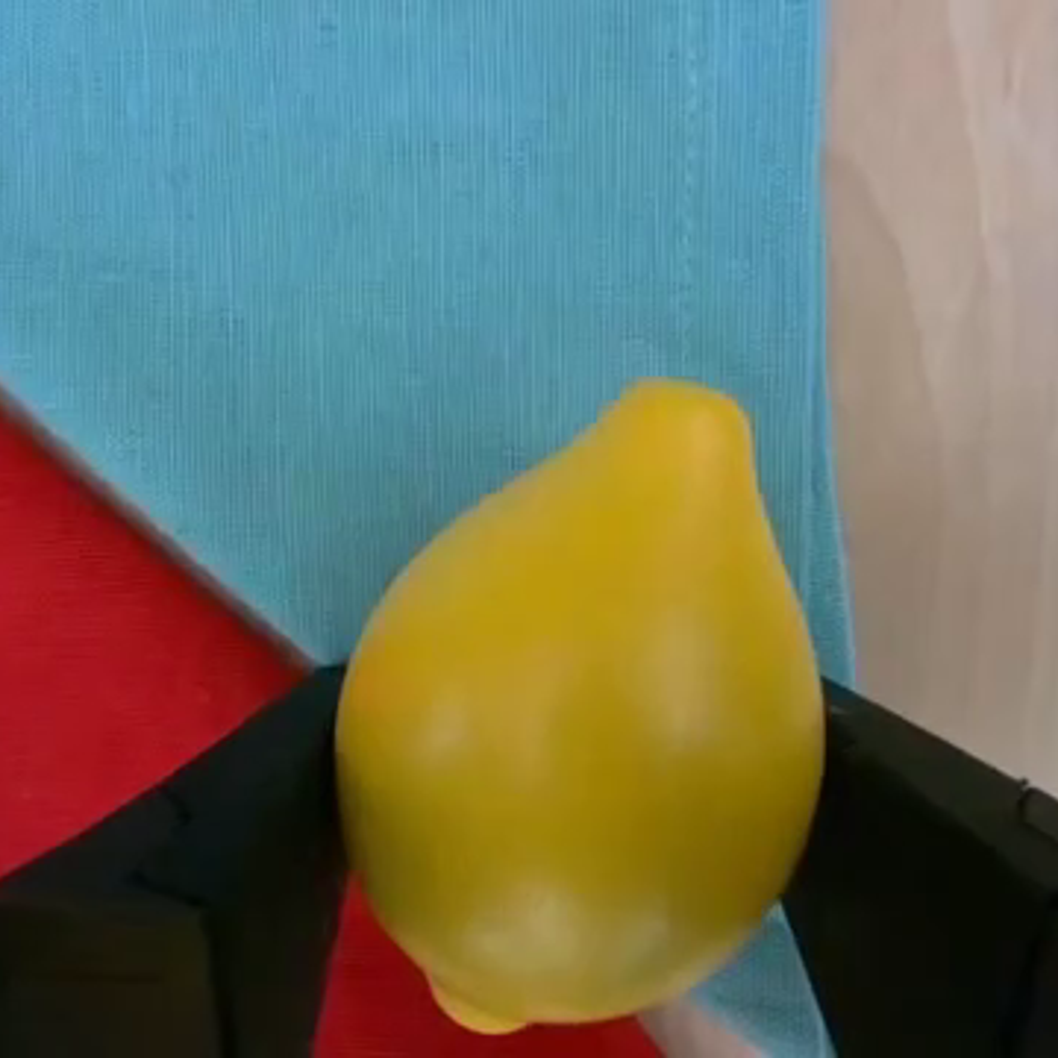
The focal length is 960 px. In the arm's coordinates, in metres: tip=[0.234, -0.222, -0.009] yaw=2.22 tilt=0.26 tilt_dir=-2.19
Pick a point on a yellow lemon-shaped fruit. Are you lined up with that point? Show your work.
Yellow lemon-shaped fruit: pixel (580, 739)
Where the gripper would land: (528, 706)
Offset right in the image ≈ 0.003 m
Offset up in the image ≈ 0.008 m (as if seen from straight overhead; perspective puts the point's pixel below the landing spot)
Image right, in the arm's axes = (cos(yaw), sin(yaw)) = (cos(2.22), sin(2.22)) = (-0.605, 0.797)
Image up, in the arm's axes = (-sin(yaw), cos(yaw)) = (-0.797, -0.605)
Move = offset right × image right + offset up × image up = 0.003 × (-0.605, 0.797) + 0.008 × (-0.797, -0.605) = (-0.008, -0.002) m
Target = tip + move = (0.234, -0.222) + (-0.008, -0.002) = (0.226, -0.224) m
Distance to move = √((-0.008)² + (-0.002)²) = 0.008 m
Lined up (within 0.02 m)? 0.008 < 0.02, so yes
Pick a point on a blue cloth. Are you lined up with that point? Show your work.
Blue cloth: pixel (310, 236)
Where the gripper would land: (528, 706)
Offset right in the image ≈ -0.023 m
Offset up in the image ≈ 0.051 m
Image right, in the arm's axes = (cos(yaw), sin(yaw)) = (cos(2.22), sin(2.22)) = (-0.605, 0.797)
Image up, in the arm's axes = (-sin(yaw), cos(yaw)) = (-0.797, -0.605)
Move = offset right × image right + offset up × image up = -0.023 × (-0.605, 0.797) + 0.051 × (-0.797, -0.605) = (-0.027, -0.049) m
Target = tip + move = (0.234, -0.222) + (-0.027, -0.049) = (0.207, -0.271) m
Distance to move = √((-0.027)² + (-0.049)²) = 0.056 m
Lined up (within 0.02 m)? 0.056 ≥ 0.02, so no
